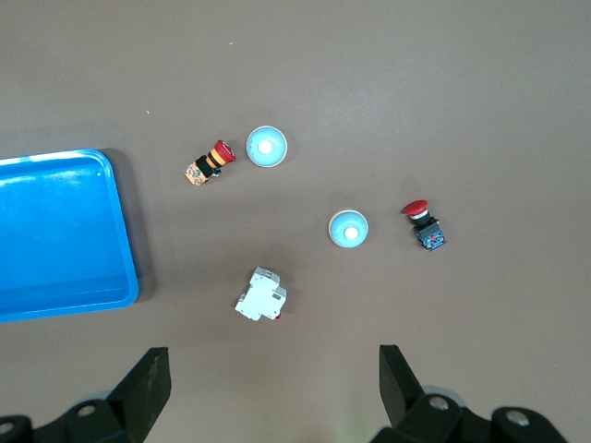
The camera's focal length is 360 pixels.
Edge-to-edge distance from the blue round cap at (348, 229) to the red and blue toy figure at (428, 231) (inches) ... 2.5
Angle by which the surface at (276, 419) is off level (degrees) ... 0
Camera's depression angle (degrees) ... 78
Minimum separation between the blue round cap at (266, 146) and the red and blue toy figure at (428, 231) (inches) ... 8.2
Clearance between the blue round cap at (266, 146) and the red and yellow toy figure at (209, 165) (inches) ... 0.7
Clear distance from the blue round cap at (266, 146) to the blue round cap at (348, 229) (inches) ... 4.9
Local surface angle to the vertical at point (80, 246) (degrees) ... 89
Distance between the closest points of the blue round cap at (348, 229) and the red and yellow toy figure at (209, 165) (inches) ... 7.1
